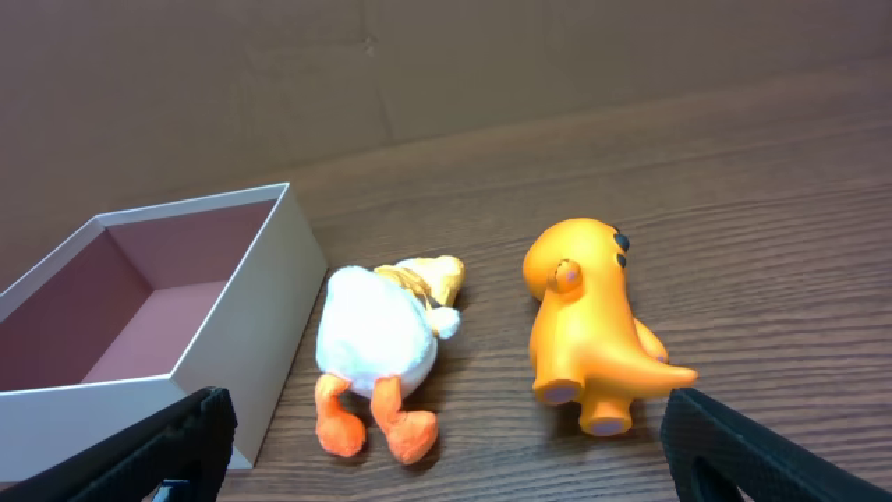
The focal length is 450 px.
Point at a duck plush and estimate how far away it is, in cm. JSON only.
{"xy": [388, 313], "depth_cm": 26.3}
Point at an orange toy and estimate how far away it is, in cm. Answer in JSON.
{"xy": [600, 356], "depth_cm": 21.7}
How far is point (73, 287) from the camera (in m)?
0.360
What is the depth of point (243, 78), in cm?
56.5
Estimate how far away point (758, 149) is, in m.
0.425
